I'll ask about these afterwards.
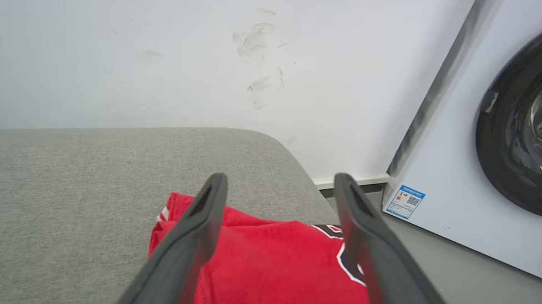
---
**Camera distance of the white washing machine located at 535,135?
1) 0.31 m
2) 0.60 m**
2

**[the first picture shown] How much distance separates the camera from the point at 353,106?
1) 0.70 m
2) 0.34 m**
1

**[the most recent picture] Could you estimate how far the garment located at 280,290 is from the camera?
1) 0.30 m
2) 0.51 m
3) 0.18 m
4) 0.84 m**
3

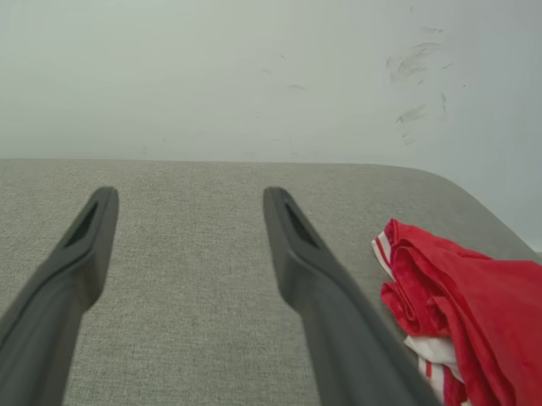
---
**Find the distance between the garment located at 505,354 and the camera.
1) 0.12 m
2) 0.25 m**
2

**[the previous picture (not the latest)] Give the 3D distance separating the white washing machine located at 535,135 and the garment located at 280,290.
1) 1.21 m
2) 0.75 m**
2

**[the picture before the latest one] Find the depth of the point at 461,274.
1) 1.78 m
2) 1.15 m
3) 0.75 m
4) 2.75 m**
3

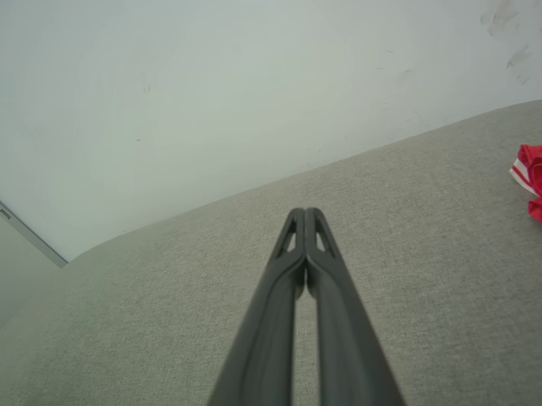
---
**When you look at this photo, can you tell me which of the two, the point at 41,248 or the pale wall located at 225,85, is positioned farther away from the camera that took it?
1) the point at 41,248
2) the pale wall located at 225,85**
1

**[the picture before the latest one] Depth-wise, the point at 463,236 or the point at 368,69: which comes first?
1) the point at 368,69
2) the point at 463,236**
2

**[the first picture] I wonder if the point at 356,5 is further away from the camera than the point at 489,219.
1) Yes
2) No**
2

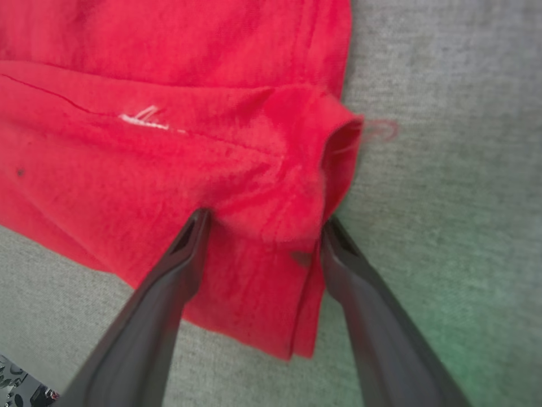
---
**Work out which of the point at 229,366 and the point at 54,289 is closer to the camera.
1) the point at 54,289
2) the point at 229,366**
2

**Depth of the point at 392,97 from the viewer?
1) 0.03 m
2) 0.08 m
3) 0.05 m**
2

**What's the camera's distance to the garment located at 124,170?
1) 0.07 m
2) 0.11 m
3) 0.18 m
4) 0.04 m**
2

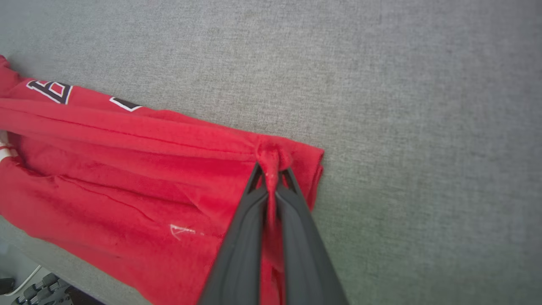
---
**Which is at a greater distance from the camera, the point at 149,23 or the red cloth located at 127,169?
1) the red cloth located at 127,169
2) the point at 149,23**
2

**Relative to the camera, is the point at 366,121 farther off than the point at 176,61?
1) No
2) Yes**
1

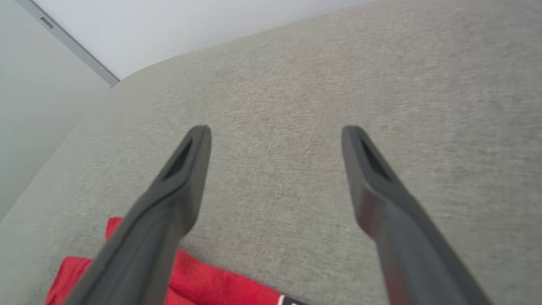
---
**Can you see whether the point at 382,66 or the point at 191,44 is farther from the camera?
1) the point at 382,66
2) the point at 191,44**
2

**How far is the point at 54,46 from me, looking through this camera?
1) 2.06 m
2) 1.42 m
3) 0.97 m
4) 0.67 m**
3

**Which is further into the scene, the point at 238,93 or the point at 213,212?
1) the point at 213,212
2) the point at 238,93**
2

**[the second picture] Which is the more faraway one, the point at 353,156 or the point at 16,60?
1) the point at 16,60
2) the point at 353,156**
2

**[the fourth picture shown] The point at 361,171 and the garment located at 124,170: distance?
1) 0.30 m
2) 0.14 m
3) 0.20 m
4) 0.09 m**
4

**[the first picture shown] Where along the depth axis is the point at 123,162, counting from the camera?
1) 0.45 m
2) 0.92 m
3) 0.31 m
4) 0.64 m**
3

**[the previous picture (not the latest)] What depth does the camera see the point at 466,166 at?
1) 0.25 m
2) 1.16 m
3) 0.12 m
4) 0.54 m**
3

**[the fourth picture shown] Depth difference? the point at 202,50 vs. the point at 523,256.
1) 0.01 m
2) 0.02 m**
2

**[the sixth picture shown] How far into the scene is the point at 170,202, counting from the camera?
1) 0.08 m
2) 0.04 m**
1

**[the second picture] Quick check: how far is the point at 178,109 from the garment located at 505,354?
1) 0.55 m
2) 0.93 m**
1

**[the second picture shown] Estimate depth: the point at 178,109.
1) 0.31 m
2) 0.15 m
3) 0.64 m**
3

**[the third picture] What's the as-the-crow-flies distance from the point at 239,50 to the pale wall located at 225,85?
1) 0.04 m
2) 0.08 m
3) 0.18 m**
2

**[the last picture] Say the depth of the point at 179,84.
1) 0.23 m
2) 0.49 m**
2

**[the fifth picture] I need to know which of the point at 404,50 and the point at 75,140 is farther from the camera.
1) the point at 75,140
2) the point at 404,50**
1

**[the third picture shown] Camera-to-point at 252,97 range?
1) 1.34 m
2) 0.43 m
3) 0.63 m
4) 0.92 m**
3

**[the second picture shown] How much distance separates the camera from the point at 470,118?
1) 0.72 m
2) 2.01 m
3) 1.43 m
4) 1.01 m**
1

